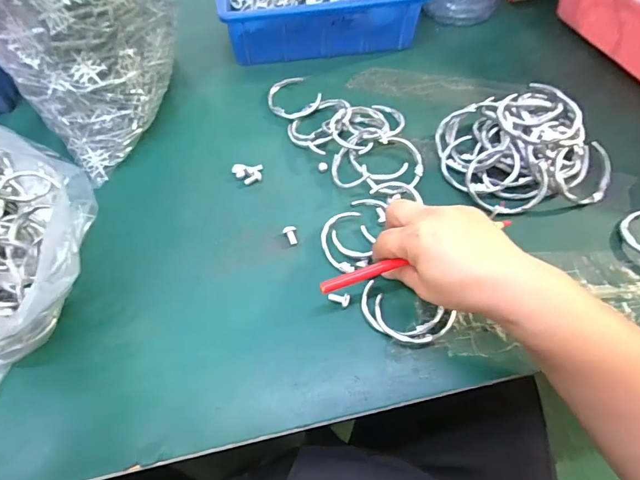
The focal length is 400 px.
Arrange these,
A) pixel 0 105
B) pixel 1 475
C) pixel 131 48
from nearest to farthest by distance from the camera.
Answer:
pixel 1 475, pixel 131 48, pixel 0 105

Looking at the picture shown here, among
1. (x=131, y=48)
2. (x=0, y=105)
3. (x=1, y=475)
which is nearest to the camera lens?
(x=1, y=475)

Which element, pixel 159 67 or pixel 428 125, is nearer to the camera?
pixel 159 67

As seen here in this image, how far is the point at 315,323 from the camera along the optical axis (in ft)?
1.119

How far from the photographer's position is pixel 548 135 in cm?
37.9

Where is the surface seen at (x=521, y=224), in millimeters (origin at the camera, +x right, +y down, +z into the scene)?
(188, -15, 398)

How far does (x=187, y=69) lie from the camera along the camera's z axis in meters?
0.500

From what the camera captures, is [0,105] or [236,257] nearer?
[236,257]

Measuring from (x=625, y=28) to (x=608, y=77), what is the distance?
55 millimetres

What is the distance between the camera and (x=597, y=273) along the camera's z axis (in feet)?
1.207

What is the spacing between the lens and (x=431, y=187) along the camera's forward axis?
0.416m

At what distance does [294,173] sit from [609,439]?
12.70 inches

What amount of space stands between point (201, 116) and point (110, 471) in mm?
361

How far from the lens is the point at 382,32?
0.484m

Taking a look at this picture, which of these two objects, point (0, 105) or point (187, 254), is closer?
point (187, 254)

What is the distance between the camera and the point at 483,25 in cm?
53.8

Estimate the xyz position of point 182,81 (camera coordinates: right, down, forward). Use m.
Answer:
(-0.174, -0.200, 0.487)

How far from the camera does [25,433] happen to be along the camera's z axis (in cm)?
28.9

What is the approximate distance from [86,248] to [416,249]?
0.308m

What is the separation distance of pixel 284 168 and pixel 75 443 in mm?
306

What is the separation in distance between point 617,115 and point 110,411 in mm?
603

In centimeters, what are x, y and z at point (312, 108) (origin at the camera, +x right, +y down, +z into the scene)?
(-1.0, -14.8, 45.0)

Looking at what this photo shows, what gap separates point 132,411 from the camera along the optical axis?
0.302m
